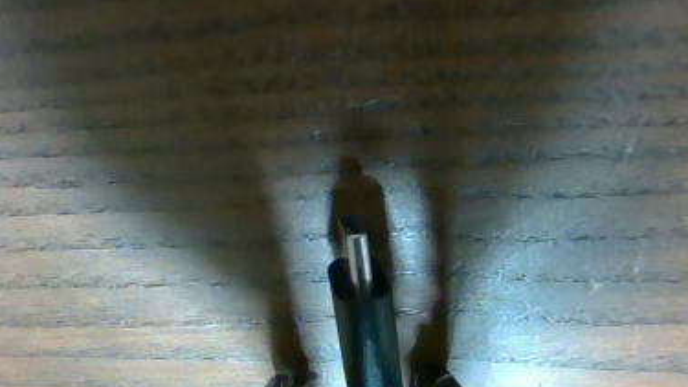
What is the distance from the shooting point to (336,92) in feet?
0.203

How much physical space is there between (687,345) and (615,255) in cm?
2.4

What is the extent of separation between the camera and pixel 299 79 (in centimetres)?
6.1

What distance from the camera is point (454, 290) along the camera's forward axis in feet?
0.265

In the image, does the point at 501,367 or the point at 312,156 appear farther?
the point at 501,367

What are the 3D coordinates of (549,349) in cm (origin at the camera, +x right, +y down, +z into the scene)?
(3.1, 2.3, 8.9)

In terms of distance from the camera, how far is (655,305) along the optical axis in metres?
0.081

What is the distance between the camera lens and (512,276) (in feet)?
0.258

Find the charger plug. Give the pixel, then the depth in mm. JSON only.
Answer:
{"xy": [366, 318], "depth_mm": 79}

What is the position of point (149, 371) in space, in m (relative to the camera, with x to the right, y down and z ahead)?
(-0.031, 0.029, 0.096)

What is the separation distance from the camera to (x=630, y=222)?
0.072 m

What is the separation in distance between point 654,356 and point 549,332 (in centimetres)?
1.8

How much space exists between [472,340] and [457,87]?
1.68 inches

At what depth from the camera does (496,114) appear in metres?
0.063

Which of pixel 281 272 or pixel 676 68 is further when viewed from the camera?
pixel 281 272

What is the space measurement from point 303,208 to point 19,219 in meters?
0.036

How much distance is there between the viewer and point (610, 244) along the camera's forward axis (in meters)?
0.074
